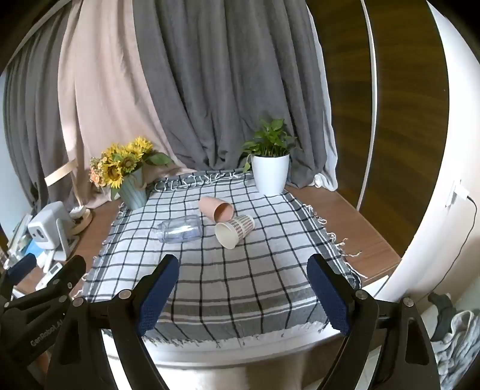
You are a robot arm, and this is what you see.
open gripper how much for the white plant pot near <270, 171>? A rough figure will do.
Roughly 12 cm.
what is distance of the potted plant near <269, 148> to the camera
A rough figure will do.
Roughly 61 cm.
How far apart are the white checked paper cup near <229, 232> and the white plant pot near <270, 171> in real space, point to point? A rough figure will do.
Roughly 28 cm.
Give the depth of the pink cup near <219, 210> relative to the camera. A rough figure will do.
Roughly 56 cm.
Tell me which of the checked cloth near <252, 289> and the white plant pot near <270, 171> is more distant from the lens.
The white plant pot.
